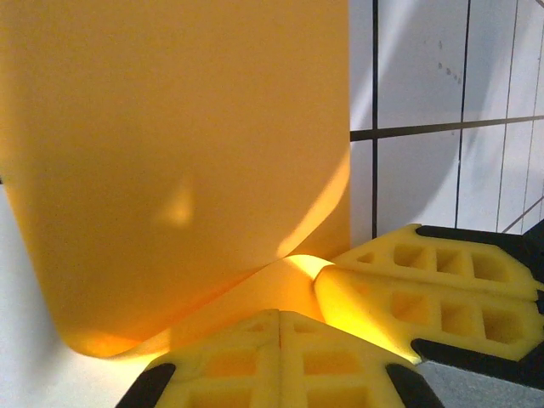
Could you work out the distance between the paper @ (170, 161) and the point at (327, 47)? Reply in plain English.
They're about 6.9 centimeters apart.
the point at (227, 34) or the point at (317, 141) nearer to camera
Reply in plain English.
The point at (227, 34).
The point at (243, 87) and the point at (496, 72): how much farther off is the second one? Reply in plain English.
About 14.7 centimeters.
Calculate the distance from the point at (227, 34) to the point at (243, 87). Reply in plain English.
1.4 centimeters or so.
